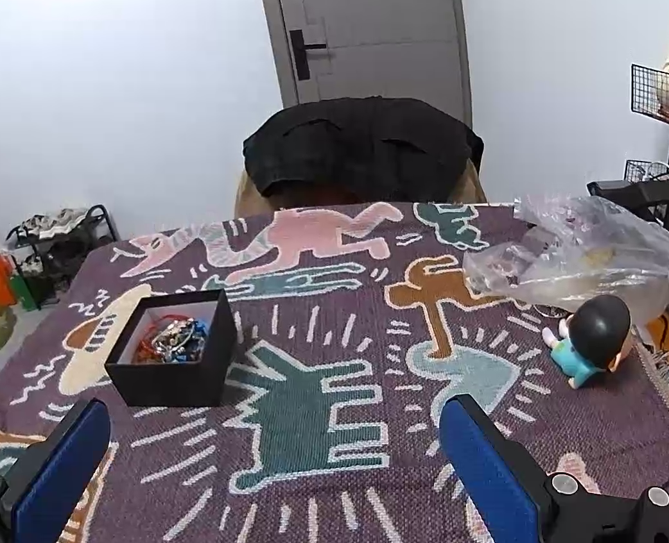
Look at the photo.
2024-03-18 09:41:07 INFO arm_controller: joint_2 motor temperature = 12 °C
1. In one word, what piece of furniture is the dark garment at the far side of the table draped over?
Chair
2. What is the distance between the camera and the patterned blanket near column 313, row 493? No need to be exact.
10 inches.
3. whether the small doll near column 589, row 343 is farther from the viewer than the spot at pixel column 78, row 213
No.
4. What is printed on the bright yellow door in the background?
The door is grey, not yellow.
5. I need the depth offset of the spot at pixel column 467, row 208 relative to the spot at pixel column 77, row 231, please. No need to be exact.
-42 inches.
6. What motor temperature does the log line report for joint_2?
The log line reports a motor temperature of 12 °C for joint_2.
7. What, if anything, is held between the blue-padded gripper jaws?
Nothing is being held.
